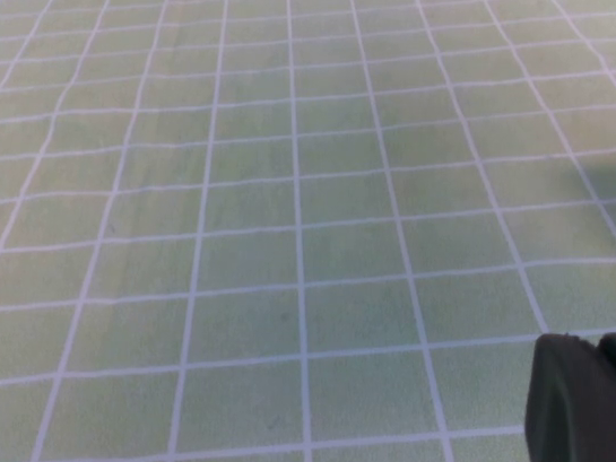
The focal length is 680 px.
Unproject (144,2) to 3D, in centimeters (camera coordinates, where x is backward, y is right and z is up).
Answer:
(-55.9, -13.1, 18.4)

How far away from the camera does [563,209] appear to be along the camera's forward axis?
33.5 cm

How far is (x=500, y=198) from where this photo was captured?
0.345 metres

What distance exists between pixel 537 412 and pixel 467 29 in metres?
0.419

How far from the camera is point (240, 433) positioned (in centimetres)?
25.7

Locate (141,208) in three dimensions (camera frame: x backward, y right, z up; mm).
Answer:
(-363, -88, 12)

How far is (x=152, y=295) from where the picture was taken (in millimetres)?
315

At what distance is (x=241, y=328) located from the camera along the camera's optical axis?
0.296 m

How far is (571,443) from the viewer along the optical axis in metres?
0.079

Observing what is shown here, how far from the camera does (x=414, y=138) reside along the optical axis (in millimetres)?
391

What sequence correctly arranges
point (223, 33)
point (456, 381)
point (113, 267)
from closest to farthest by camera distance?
point (456, 381) < point (113, 267) < point (223, 33)

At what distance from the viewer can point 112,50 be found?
0.501 metres

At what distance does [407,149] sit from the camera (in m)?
0.383

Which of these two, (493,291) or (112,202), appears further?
(112,202)

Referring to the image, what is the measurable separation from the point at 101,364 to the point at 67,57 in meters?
0.291

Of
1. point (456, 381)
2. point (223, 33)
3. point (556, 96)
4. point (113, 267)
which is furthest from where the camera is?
point (223, 33)

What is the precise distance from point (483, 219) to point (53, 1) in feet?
1.382

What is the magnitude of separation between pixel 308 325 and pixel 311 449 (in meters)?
0.059

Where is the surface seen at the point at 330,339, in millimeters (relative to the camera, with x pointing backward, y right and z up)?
(-287, 10, -46)

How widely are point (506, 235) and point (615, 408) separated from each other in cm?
24.7

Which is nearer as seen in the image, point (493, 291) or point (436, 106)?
point (493, 291)

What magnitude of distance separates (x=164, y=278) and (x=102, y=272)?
1.24 inches

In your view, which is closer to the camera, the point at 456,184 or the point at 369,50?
the point at 456,184
